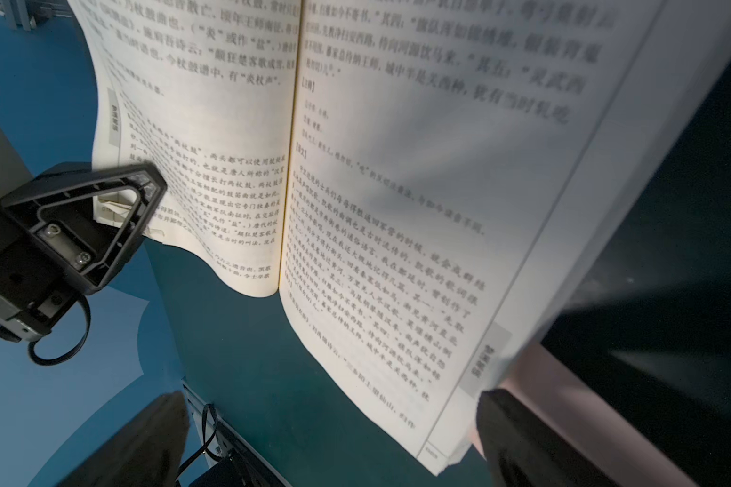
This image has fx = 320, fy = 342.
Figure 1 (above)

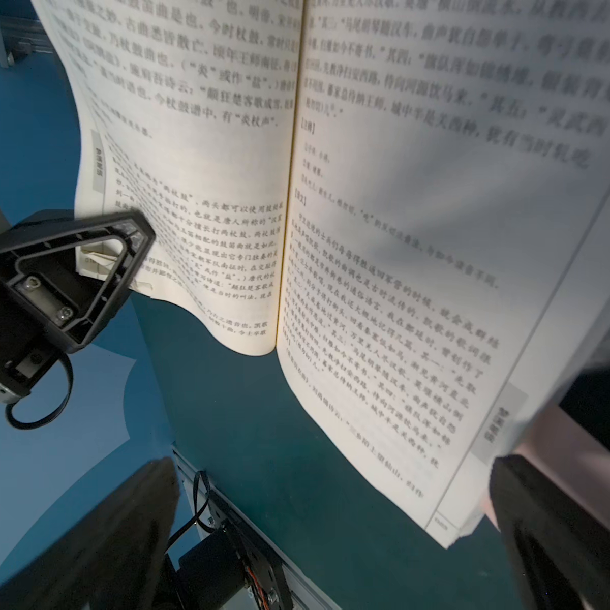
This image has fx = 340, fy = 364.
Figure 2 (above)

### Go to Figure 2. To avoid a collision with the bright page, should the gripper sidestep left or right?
Right

